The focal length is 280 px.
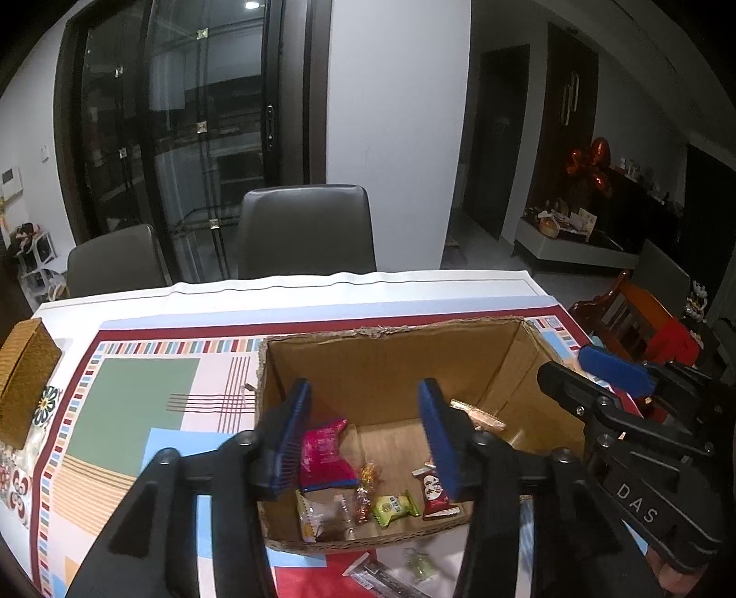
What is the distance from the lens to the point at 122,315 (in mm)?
429

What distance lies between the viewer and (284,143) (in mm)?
1059

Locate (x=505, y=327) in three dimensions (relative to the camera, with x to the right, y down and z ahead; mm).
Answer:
(129, 13, 236)

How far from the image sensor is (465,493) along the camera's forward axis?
6.6 cm

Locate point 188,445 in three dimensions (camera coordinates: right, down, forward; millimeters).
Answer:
(-209, 158, 261)

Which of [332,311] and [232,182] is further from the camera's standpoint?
[232,182]

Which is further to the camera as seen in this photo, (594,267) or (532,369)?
(594,267)

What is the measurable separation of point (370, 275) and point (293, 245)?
0.304 metres

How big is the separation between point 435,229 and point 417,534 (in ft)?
4.488

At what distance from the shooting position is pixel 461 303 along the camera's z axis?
1.659 feet

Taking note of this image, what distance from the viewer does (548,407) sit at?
0.202 metres

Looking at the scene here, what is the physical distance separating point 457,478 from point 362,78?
49.03 inches

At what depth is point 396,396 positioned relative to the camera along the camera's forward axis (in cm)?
27.1

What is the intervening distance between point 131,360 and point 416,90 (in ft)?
4.210

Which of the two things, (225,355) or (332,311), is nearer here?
(225,355)

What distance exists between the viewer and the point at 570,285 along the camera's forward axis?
1991mm

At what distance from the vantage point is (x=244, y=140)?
102.5 cm

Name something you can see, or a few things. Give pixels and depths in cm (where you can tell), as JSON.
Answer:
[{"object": "woven golden box", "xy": [21, 373]}, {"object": "green sweet", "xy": [393, 506], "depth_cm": 21.4}, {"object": "red packet", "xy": [435, 495], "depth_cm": 22.1}, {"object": "open cardboard box", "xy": [396, 364], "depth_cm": 23.9}, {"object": "pink packet", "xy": [324, 453], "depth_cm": 23.7}]
